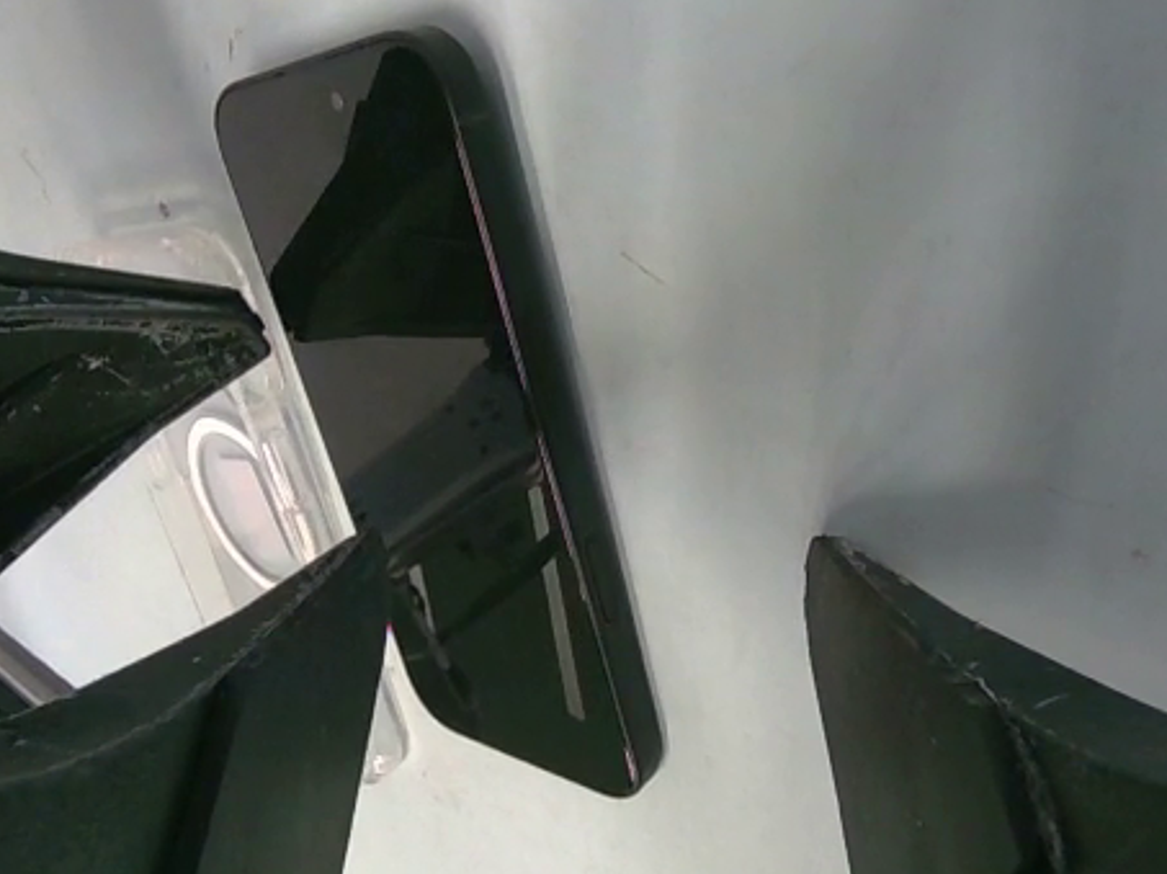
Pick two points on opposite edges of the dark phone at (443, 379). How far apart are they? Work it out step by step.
True size ≈ 14.3 cm
Edges: (335, 53), (577, 779)
Size in the image = √((577 - 335)² + (779 - 53)²) = 765 px
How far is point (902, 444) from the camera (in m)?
0.134
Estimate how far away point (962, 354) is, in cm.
12.4
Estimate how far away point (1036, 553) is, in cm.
12.8
